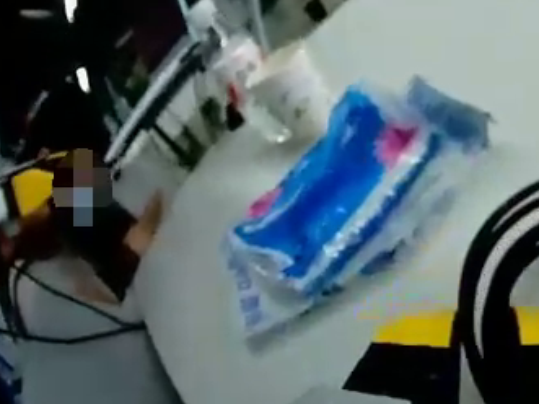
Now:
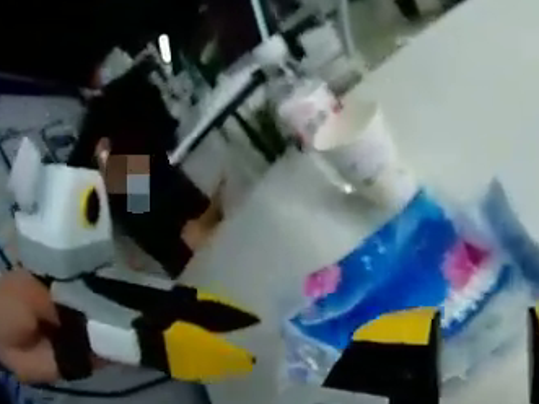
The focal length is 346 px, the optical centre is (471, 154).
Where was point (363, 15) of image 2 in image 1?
[274, 27]
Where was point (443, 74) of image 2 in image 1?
[358, 35]
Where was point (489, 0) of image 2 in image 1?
out of view
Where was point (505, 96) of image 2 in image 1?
[416, 34]
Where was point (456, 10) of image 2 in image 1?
out of view
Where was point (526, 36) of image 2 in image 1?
out of view
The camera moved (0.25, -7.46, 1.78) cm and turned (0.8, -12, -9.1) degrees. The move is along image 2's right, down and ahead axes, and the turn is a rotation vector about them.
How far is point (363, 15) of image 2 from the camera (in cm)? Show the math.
Same point in image 1: (274, 27)
Lens distortion: too large to triangulate
Depth ≈ 410.0 cm
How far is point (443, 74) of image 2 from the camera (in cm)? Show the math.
Same point in image 1: (358, 35)
Lens distortion: too large to triangulate
Depth ≈ 49.1 cm
